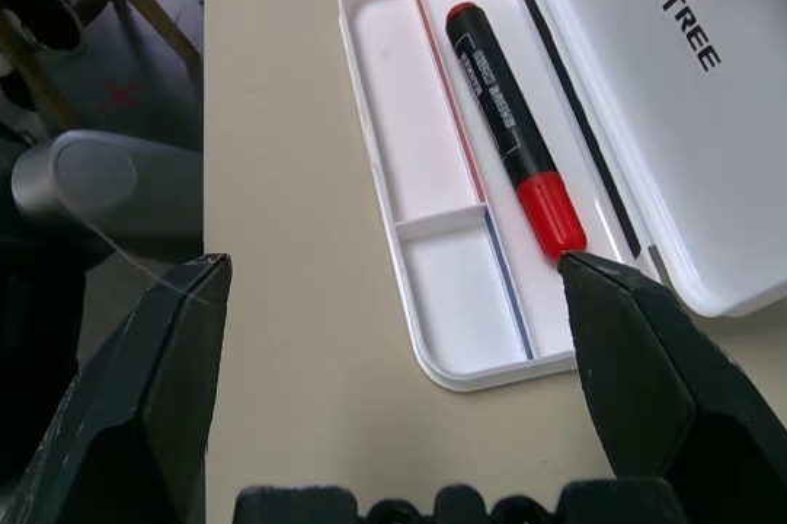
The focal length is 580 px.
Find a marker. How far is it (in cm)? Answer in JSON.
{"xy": [530, 168], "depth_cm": 21.4}
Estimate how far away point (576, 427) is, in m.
0.189
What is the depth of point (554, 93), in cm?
23.8
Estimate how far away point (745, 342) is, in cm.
19.3
